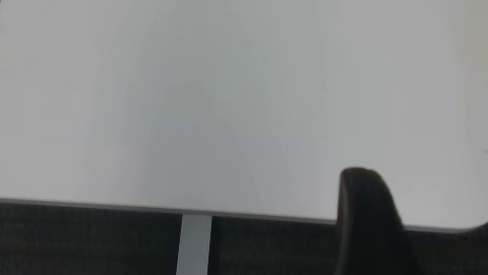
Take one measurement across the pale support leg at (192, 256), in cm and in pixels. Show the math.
Real span ≈ 6.5 cm
Edge pixels: (178, 255), (208, 258)
Apparent span = √((208 − 178)² + (258 − 255)²) = 30 px
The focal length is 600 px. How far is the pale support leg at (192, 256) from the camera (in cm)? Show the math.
Distance from the camera = focal length × real span / apparent span = 600 × 6.5 / 30 = 130.0 cm
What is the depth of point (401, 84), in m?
0.515
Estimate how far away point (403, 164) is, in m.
0.485
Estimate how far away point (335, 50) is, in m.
0.531
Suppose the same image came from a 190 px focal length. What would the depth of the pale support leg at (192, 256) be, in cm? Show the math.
Distance from the camera = focal length × real span / apparent span = 190 × 6.5 / 30 = 41.2 cm
